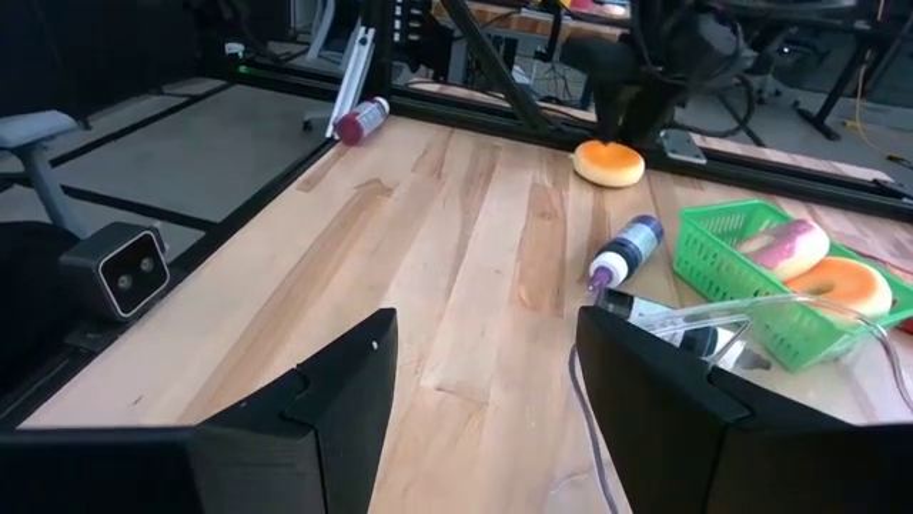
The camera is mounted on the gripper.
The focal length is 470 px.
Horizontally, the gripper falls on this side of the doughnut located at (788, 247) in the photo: left
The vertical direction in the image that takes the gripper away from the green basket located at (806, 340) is up.
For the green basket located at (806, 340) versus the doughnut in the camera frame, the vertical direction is down.
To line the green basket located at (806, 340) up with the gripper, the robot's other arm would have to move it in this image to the left.
